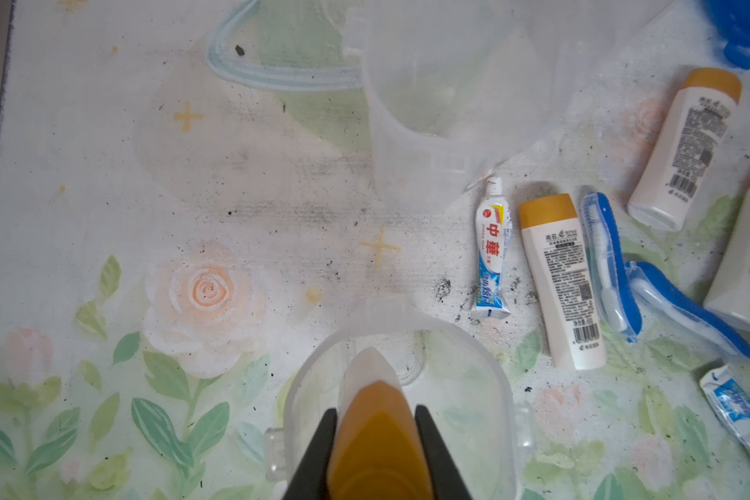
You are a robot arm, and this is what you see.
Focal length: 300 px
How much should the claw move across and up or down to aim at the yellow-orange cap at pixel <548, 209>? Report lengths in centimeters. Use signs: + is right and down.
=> (12.4, -1.9)
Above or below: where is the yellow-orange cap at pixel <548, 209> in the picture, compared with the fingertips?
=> above
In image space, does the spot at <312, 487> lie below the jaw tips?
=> yes
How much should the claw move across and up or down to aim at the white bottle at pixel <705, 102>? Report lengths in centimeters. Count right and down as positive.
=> (24.3, -8.4)
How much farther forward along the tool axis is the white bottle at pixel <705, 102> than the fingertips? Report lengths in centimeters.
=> 18.3
